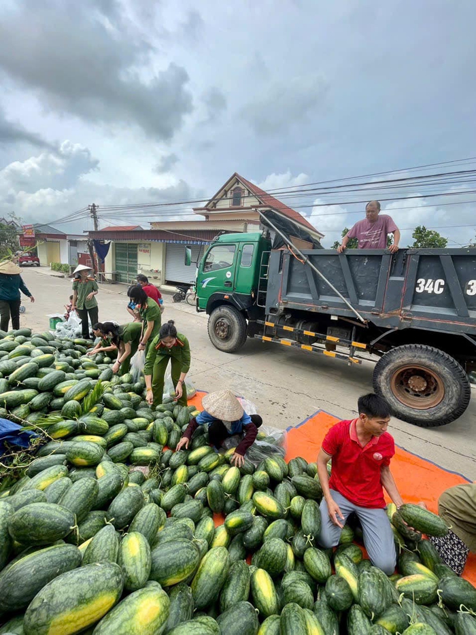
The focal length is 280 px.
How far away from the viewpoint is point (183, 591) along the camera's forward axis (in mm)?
1416

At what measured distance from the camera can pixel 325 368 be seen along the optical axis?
6.66m

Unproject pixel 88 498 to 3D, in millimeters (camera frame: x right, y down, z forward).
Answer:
(-876, 1064, 1640)

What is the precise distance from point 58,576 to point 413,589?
2.01 meters

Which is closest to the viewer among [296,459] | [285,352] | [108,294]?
[296,459]

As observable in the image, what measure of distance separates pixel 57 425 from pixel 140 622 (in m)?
1.87

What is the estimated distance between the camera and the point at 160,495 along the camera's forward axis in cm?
223

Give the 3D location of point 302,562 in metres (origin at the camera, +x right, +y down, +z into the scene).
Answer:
(0.45, 1.69, 1.93)

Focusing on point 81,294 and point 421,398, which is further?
point 81,294

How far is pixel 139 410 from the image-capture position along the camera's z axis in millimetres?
3389

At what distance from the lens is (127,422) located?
3000 millimetres

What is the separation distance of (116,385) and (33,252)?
144ft

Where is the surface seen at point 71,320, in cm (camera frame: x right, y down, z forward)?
(-407, 7, 680)

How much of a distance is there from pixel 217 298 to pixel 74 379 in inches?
171

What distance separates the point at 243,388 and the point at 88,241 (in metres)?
21.9

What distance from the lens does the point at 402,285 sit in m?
4.56

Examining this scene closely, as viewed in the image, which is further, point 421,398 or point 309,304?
point 309,304

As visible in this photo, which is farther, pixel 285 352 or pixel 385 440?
pixel 285 352

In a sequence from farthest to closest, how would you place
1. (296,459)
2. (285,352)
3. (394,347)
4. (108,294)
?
(108,294), (285,352), (394,347), (296,459)

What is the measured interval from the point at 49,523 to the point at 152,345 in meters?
2.54

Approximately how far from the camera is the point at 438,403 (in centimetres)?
434

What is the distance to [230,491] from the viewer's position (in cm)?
238

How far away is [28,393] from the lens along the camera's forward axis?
281cm
